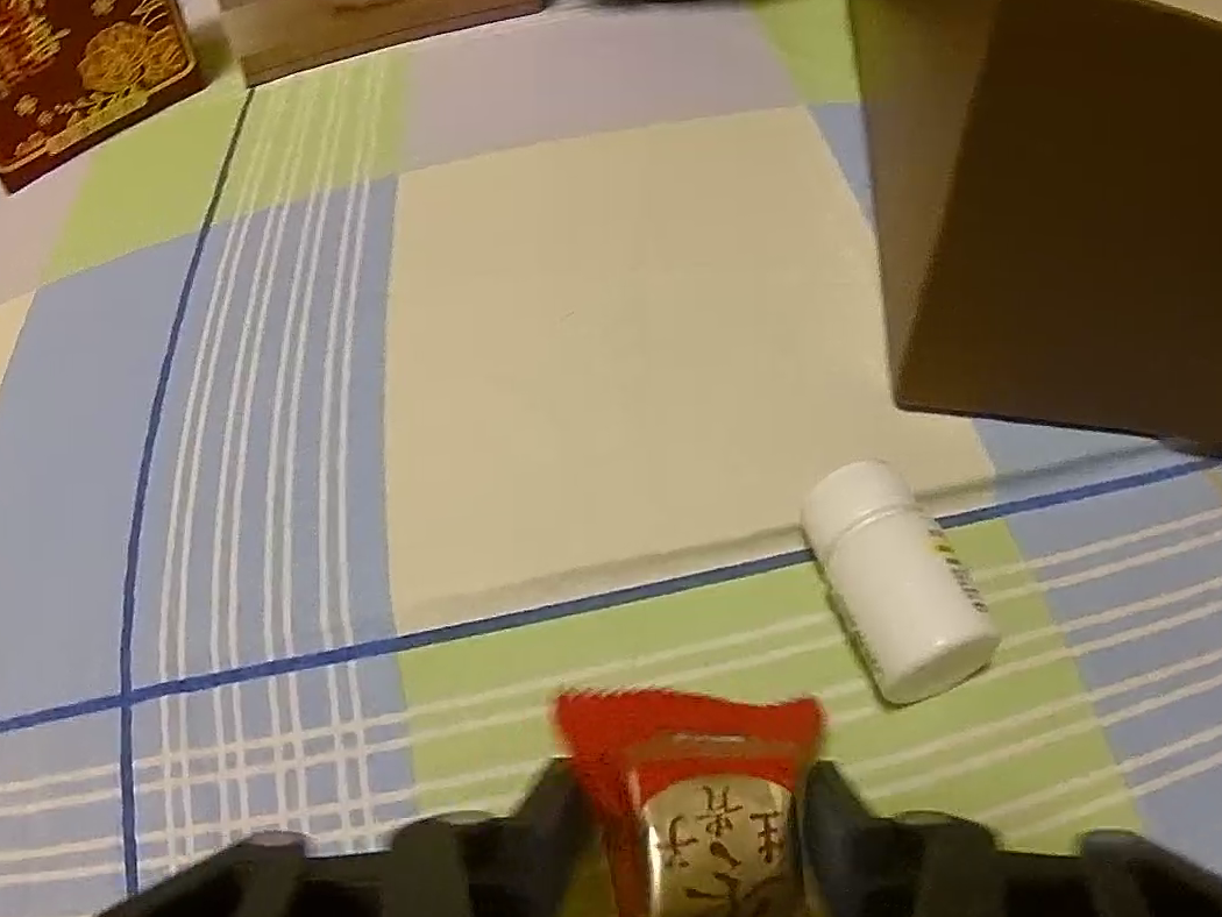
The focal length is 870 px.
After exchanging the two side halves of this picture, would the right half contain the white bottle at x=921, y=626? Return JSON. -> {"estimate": "no"}
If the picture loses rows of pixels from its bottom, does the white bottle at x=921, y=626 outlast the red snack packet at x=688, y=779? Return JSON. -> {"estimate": "yes"}
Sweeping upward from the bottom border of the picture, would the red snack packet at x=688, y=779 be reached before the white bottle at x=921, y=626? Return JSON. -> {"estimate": "yes"}
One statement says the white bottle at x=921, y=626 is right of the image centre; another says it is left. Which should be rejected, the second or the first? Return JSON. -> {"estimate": "the second"}
